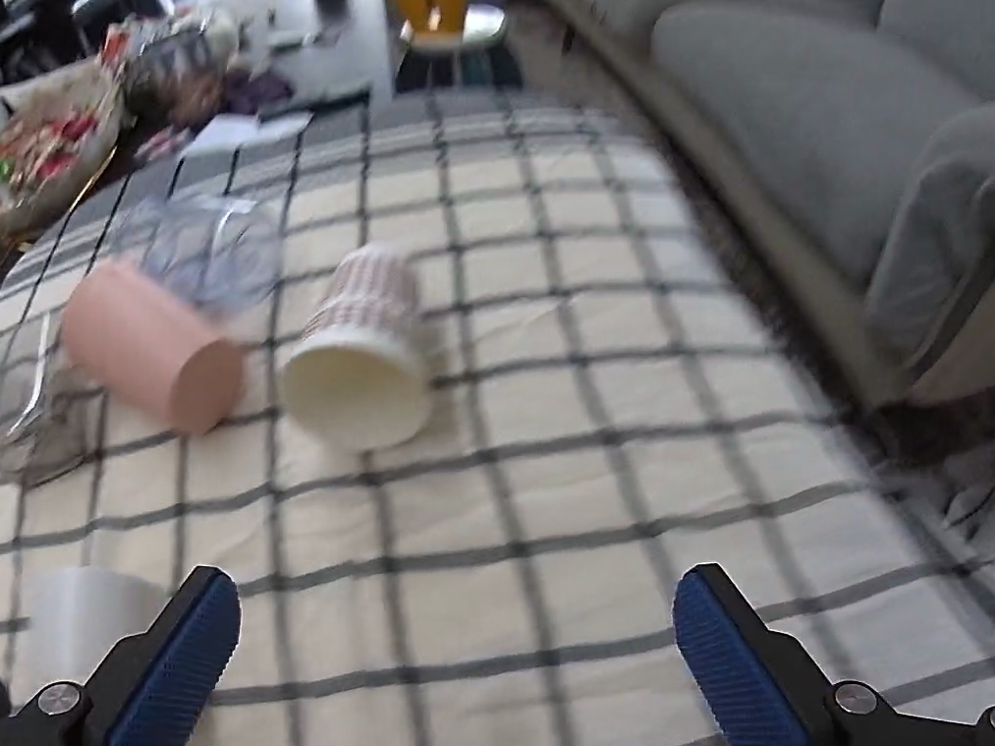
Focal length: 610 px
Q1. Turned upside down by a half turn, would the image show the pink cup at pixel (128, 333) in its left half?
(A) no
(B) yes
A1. A

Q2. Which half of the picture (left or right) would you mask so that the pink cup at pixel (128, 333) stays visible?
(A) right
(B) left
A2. A

